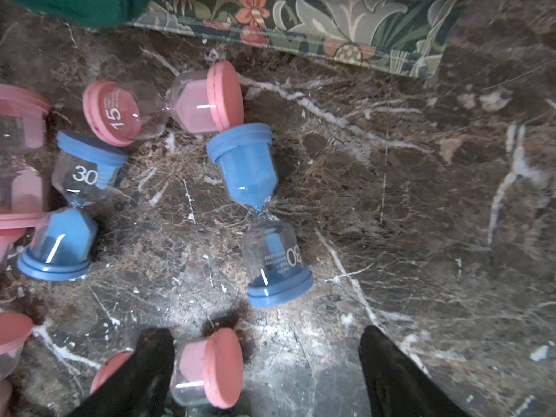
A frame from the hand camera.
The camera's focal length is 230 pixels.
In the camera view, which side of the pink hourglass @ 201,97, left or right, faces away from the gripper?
left
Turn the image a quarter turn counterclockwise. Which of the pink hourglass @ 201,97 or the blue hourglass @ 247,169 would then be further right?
the blue hourglass
